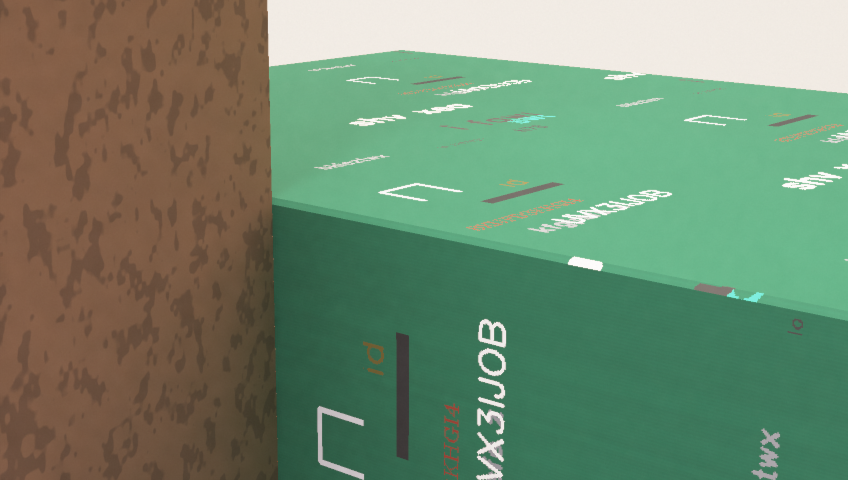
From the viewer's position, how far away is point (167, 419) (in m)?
0.174

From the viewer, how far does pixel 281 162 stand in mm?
226

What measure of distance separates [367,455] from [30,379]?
0.062 meters

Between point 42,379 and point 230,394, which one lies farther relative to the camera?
point 230,394

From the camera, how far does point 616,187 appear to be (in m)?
0.208

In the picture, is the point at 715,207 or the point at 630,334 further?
the point at 715,207

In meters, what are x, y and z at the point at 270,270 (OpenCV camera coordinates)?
(-0.022, 0.004, 0.200)

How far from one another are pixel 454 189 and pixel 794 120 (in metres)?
0.093

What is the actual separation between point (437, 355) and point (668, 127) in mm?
95

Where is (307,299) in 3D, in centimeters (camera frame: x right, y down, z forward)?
(-1.6, 0.8, 19.8)

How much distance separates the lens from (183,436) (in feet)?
0.587

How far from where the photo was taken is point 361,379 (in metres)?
0.194

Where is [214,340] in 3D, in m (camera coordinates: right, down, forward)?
(-0.028, 0.013, 0.185)

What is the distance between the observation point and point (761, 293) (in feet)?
0.502

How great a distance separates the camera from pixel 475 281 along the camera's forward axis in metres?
0.178

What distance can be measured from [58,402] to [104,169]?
2.6cm

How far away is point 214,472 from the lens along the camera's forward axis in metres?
0.188

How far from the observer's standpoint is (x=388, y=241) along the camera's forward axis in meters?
0.186

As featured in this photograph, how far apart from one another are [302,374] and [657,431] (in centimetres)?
5.8
